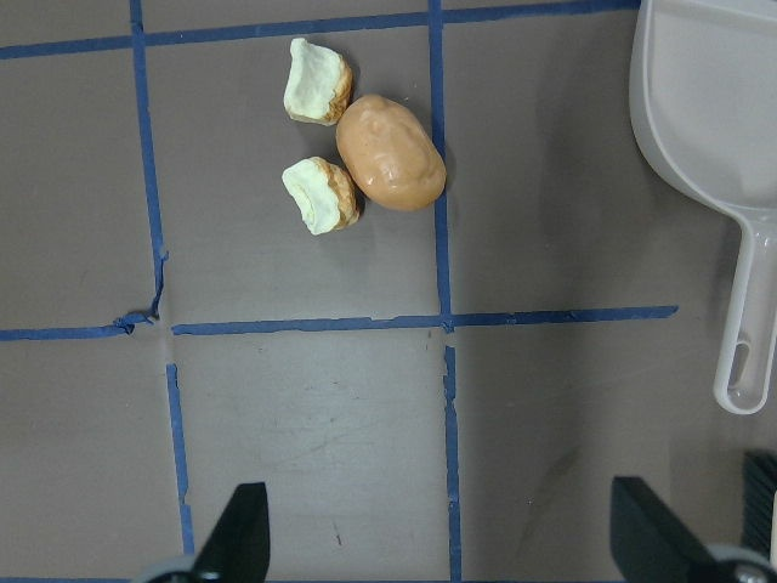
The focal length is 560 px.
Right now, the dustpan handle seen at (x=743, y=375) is 311 mm from the gripper tips.
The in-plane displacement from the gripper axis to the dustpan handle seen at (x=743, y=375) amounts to 222 mm right and 22 mm down.
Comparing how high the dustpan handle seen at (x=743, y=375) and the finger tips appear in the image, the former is higher.
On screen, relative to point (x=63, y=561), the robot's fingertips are higher.
